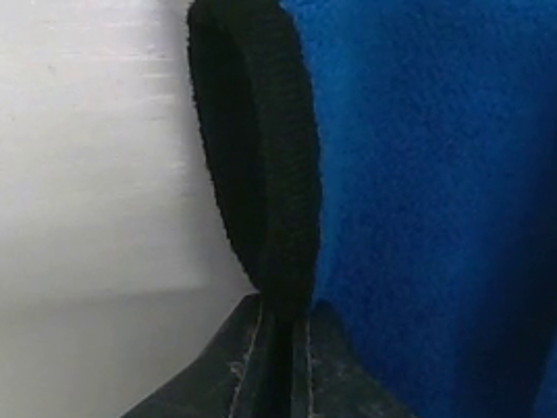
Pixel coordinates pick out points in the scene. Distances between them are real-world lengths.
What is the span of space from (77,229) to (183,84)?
0.029 meters

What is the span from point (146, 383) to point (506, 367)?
2.62 inches

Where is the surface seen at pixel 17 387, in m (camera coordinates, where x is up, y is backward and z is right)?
(-0.030, -0.136, -0.043)

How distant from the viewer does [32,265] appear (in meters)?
0.132

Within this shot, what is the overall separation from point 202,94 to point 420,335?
2.27 inches

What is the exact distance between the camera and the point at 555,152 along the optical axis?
0.471ft

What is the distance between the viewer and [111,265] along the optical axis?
137 millimetres

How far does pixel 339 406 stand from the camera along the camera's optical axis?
9.1 cm

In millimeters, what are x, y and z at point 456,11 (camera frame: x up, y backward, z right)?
(33, -134, 30)

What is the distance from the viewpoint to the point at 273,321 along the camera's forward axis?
0.127 metres

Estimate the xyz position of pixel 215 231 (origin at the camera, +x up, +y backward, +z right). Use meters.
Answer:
(-0.004, -0.142, -0.011)

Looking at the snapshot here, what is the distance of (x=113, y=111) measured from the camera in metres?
0.130

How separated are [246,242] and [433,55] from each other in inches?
1.74

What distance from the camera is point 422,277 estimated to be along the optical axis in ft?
0.472

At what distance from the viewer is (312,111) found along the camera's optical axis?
0.125 metres

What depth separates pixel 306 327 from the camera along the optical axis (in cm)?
12.3

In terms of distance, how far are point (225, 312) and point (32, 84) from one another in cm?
5.2

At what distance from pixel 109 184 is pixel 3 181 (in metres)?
0.016
